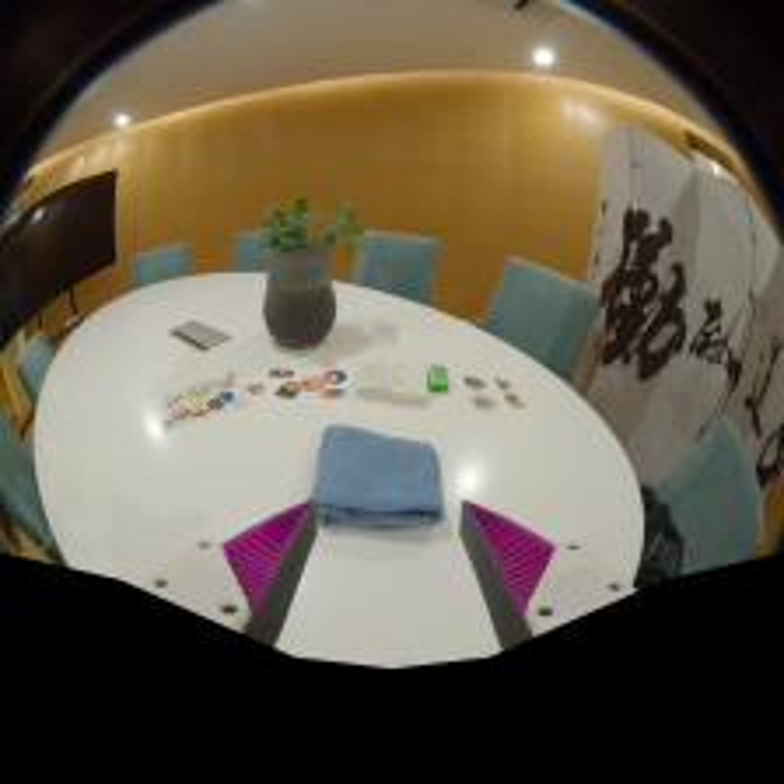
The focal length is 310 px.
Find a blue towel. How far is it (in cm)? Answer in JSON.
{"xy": [362, 477], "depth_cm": 42.4}
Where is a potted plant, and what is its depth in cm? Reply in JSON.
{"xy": [299, 295], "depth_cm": 70.9}
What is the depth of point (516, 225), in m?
2.150
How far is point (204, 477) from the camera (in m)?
0.429
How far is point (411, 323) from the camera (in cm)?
101.5
